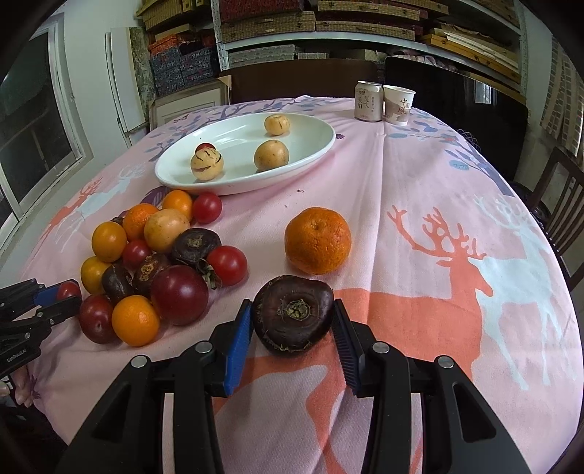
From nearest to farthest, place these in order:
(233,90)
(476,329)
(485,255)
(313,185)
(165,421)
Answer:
1. (165,421)
2. (476,329)
3. (485,255)
4. (313,185)
5. (233,90)

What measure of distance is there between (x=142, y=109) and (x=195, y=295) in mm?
1749

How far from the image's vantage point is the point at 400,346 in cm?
11.5

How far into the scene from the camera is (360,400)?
0.314 feet

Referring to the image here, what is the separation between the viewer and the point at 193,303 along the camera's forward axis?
0.425 feet

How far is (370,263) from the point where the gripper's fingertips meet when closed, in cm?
6.9

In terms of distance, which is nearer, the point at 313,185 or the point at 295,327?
the point at 295,327

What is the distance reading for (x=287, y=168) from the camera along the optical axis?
206mm

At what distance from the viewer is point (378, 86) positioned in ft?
1.18

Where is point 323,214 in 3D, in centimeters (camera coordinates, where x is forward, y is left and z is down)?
(14.8, -2.0, -2.3)

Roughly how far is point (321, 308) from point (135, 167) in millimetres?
461

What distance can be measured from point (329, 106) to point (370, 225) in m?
0.48

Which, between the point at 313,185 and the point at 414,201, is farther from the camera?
the point at 313,185

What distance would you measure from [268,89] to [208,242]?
1.25m

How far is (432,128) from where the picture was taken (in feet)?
1.23

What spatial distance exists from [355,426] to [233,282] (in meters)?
0.12

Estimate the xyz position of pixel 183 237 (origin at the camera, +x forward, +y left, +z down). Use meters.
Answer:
(0.171, 0.091, -0.009)

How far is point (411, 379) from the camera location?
6.3cm

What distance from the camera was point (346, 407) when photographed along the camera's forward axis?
0.09 metres

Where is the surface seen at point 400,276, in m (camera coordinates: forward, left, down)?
(0.152, -0.079, 0.021)

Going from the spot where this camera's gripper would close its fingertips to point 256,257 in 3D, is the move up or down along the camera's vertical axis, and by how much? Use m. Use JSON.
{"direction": "up", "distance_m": 0.029}

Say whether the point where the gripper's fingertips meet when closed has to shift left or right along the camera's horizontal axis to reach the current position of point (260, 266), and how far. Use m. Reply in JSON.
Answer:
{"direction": "left", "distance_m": 0.026}

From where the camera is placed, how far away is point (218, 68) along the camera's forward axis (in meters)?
1.03

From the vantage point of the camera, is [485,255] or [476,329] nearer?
[476,329]

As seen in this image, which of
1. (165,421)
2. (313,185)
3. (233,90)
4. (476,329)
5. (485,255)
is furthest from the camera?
(233,90)

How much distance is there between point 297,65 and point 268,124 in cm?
99.4

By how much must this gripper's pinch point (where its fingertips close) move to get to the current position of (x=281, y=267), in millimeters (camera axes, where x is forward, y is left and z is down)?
(37, 10, -23)
